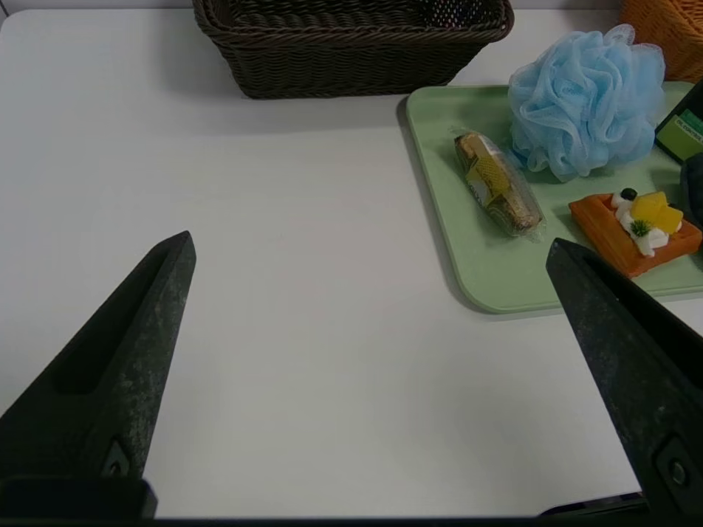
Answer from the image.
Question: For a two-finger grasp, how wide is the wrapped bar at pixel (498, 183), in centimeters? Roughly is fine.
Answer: 4 cm

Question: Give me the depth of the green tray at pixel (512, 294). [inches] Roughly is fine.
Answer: 16 in

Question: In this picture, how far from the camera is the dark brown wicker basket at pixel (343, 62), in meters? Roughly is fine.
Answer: 0.46 m

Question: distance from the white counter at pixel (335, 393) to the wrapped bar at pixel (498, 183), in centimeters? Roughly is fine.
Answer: 24 cm

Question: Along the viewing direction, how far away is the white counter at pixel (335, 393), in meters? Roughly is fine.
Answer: 0.35 m

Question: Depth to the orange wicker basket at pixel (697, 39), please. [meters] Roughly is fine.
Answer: 0.49 m

